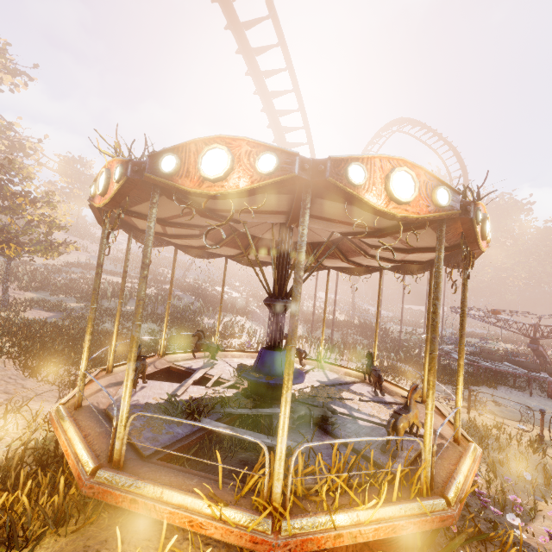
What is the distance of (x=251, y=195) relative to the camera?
2975 mm

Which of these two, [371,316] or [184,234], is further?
[371,316]

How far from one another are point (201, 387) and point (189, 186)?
193 inches

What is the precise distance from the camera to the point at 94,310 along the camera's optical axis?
15.3ft

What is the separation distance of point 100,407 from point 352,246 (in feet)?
20.3

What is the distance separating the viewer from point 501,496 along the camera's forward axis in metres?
6.07

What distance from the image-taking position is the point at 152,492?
111 inches

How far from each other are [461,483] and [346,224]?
12.3ft

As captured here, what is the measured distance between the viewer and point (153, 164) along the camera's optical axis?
3.15 m

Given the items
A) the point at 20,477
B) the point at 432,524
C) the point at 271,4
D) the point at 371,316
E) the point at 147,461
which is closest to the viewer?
the point at 432,524

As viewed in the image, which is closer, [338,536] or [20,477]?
[338,536]

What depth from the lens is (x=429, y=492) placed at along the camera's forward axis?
316 centimetres

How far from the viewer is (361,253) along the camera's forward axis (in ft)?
22.5

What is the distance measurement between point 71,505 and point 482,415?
38.5 ft

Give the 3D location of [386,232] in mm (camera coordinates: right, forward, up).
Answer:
(1704, 4242, 669)

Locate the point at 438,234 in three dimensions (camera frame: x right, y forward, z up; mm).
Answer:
(2105, 3574, 542)

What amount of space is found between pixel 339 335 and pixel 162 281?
22.1m

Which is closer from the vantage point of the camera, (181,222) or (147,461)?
(147,461)

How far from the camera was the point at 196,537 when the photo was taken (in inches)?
115

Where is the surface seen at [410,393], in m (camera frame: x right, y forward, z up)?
(2.23, 4.55, -1.94)

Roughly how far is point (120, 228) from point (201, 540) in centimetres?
594

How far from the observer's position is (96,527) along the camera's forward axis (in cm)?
306

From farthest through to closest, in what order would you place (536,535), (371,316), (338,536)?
(371,316)
(536,535)
(338,536)
